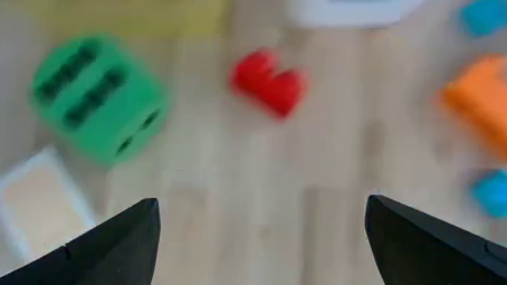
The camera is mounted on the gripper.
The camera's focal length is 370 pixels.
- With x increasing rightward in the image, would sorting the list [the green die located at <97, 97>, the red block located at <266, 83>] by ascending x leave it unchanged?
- Yes
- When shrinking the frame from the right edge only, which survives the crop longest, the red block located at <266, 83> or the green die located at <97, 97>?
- The green die
